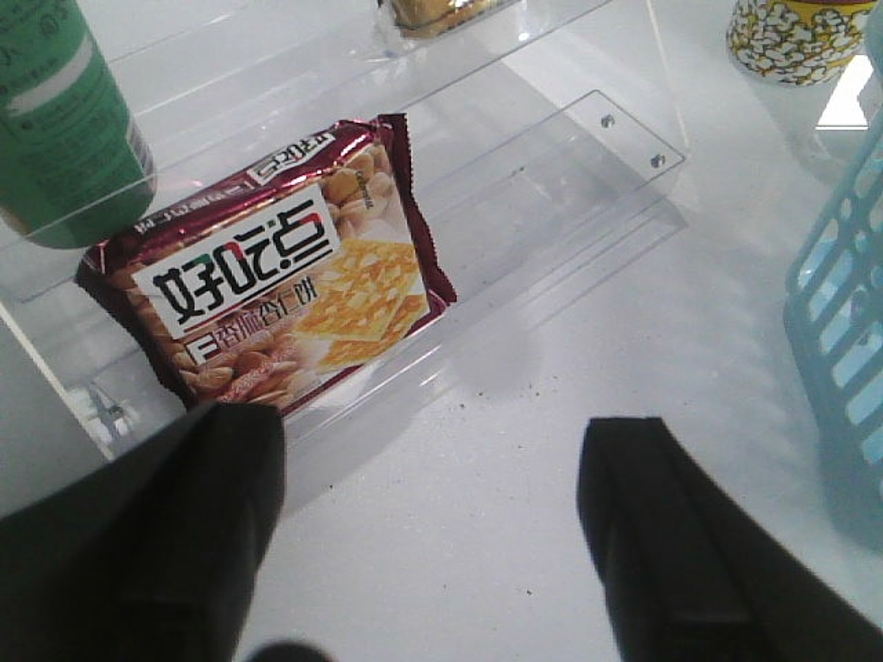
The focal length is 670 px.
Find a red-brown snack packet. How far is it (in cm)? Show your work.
Location: (268, 283)
Edges: (145, 351), (420, 212)
Size in pixels = sqrt((420 - 145)^2 + (351 - 212)^2) = 308 px
Real size: about 13.6 cm
Depth = focal length * real size / size in pixels = 670 * 13.6 / 308 = 29.6 cm
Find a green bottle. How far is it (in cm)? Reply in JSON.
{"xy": [75, 152], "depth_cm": 25.3}
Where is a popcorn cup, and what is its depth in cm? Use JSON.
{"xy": [789, 42], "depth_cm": 46.6}
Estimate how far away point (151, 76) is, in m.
0.50
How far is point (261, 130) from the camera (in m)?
0.47
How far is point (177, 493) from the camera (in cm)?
8.9
